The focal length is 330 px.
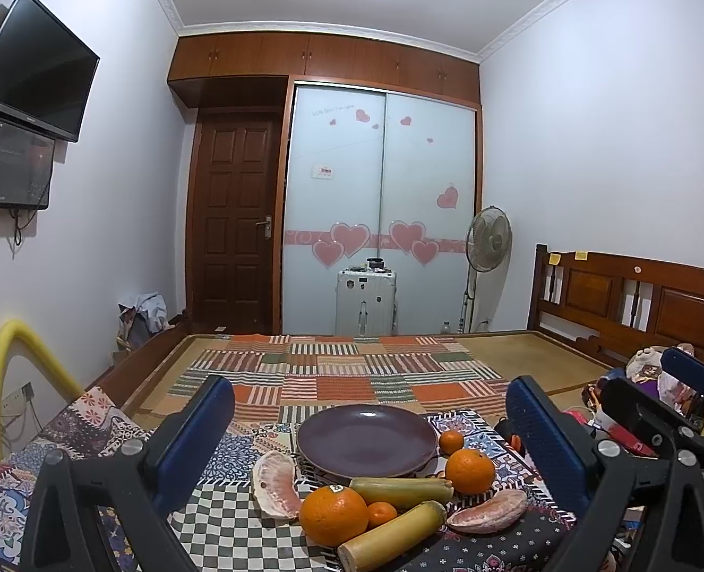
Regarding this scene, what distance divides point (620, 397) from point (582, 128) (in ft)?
6.00

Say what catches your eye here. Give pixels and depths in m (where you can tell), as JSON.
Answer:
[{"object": "small mandarin", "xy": [382, 513], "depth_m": 0.266}, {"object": "worktop", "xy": [275, 569]}]

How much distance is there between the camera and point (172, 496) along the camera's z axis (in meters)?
0.07

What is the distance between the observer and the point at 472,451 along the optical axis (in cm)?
33.2

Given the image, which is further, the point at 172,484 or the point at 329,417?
the point at 329,417

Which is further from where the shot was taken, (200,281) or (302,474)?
(200,281)

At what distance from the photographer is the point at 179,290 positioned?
2.75 meters

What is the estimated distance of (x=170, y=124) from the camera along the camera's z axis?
2.17 meters

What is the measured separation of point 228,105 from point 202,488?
3.11 meters

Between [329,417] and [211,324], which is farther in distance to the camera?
[211,324]

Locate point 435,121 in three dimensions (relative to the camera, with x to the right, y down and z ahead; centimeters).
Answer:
(64.3, -129.7, 227.6)

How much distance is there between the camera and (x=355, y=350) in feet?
4.50

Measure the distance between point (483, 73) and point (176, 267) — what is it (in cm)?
323.0

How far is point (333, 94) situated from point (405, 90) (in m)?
0.56

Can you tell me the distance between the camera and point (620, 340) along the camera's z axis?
3.492 ft

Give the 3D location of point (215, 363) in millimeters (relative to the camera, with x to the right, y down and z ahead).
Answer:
(-517, 290, 1130)

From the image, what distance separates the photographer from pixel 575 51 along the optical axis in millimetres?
1152

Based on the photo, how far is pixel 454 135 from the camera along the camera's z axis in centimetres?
231.3
